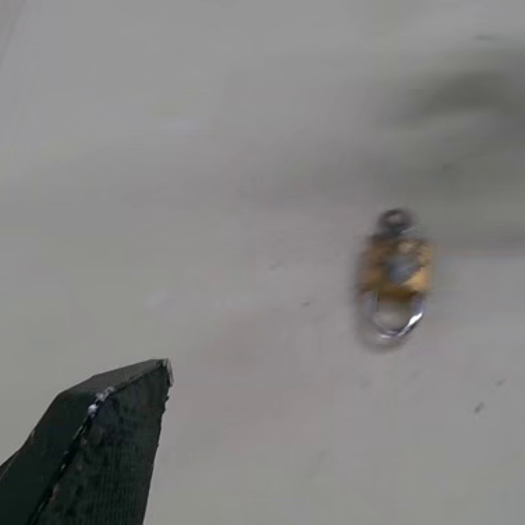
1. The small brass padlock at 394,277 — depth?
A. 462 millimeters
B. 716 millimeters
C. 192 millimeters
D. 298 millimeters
C
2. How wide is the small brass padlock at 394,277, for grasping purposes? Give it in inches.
0.9 inches.
